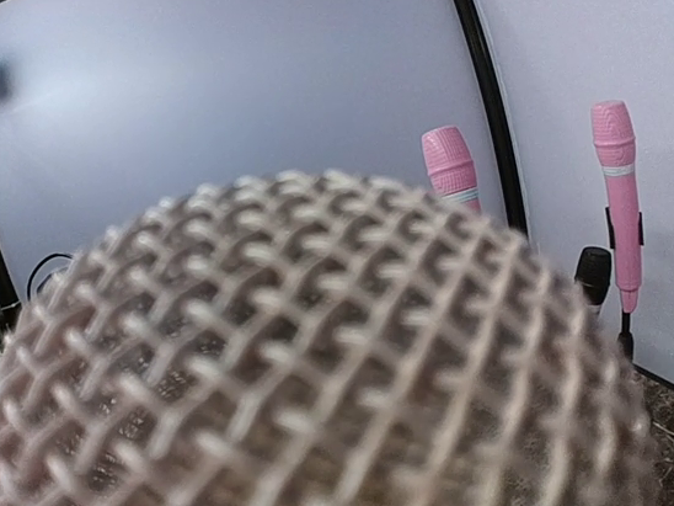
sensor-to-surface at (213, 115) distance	67.1 cm
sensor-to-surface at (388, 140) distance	76.2 cm
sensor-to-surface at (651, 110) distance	45.5 cm
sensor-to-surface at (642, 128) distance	48.2 cm
